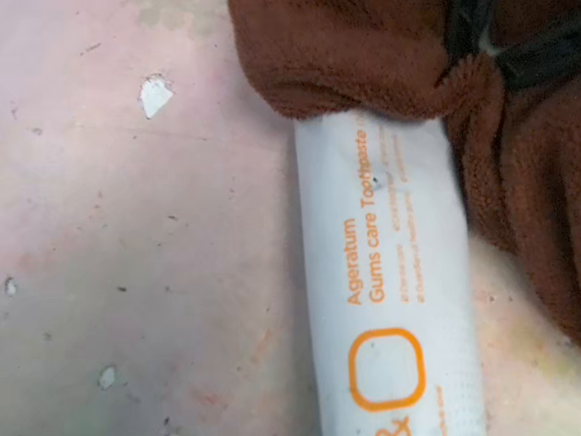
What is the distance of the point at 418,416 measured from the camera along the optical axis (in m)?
0.076

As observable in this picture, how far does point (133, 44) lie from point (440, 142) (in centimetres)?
9.9

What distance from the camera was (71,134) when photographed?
0.152 metres

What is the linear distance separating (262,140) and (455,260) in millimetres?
66

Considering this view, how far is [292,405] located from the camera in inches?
4.36

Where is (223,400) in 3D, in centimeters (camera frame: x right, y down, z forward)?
(-1.4, 4.1, 11.7)

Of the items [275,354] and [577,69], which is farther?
[275,354]

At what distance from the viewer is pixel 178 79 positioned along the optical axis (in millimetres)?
149

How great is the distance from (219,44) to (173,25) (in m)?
0.016

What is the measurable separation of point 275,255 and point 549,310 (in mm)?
69

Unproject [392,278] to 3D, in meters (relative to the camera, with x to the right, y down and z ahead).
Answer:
(0.020, 0.011, 0.087)

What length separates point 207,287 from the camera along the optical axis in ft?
0.416

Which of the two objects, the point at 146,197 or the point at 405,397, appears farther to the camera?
the point at 146,197

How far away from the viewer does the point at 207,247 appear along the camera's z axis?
13.0 cm

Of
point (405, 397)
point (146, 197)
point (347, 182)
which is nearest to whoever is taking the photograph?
point (405, 397)

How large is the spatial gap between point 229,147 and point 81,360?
61 mm

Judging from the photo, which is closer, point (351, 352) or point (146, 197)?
point (351, 352)

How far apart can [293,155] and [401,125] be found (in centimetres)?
3.7

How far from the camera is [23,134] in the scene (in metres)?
0.156

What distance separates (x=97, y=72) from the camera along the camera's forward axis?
0.157m

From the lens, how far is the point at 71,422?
4.97 inches

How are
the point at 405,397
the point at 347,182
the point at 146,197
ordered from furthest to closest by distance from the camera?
1. the point at 146,197
2. the point at 347,182
3. the point at 405,397

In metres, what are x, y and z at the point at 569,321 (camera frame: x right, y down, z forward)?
(0.059, 0.021, 0.087)
